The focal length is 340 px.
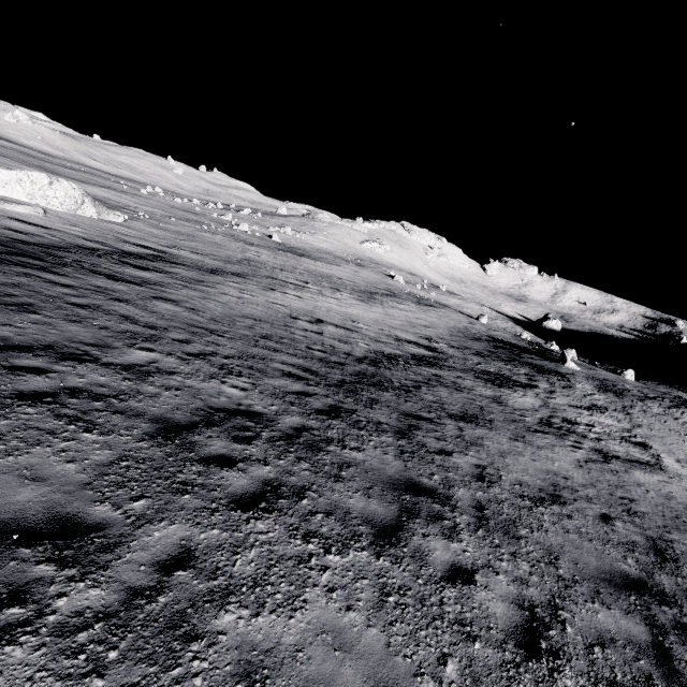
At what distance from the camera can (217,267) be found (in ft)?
82.3

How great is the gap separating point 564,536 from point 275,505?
20.1 feet

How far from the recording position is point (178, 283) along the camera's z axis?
17.1 meters

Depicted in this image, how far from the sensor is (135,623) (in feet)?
10.4

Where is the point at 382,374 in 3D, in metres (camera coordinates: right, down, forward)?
(1.63, 1.27, 14.27)

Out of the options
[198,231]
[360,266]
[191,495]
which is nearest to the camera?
[191,495]

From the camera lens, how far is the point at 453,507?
22.3ft

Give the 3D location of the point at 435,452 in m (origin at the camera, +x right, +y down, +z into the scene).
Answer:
(2.39, 2.83, 8.93)

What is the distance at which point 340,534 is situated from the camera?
5.08m

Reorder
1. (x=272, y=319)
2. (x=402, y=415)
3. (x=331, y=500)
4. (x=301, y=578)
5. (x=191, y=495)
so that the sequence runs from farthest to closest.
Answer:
(x=272, y=319) > (x=402, y=415) > (x=331, y=500) > (x=191, y=495) > (x=301, y=578)

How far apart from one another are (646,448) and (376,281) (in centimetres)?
3978

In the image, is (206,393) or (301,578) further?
(206,393)

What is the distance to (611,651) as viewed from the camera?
4.70 m

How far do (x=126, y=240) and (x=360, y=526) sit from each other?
2515cm

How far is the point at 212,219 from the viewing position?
6056 centimetres

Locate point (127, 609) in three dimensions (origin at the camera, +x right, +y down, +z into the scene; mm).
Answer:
(-2039, 2505, 3238)

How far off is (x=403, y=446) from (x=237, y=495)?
471 cm

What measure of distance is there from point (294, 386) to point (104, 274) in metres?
10.5

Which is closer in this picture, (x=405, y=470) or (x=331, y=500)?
(x=331, y=500)

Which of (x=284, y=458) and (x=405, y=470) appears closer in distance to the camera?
(x=284, y=458)

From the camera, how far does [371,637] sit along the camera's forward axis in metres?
3.78

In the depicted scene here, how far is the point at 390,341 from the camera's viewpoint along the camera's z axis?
20.5 meters

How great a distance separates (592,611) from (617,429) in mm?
16035
